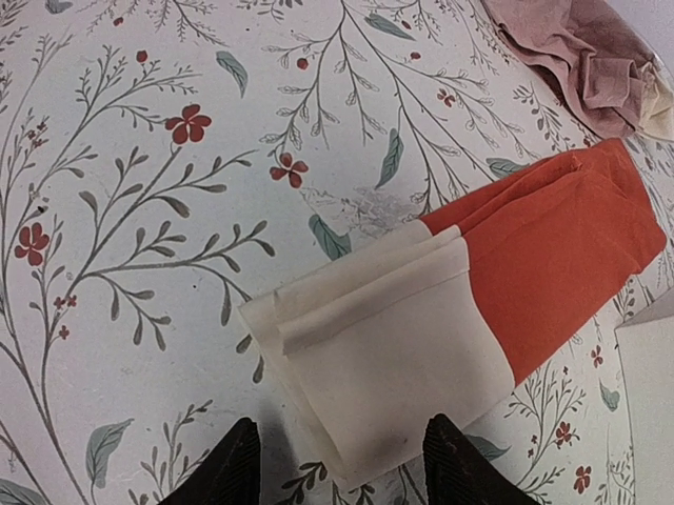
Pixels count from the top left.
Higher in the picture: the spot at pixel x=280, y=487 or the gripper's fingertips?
the gripper's fingertips

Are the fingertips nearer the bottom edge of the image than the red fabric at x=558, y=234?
yes

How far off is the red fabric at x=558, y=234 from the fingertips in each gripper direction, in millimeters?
right: 105, up: 30, forward: 76

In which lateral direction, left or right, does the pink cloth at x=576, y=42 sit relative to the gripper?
right

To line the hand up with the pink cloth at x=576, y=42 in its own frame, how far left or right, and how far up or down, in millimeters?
right: 186, up: 147

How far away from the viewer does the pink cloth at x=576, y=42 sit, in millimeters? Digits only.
205

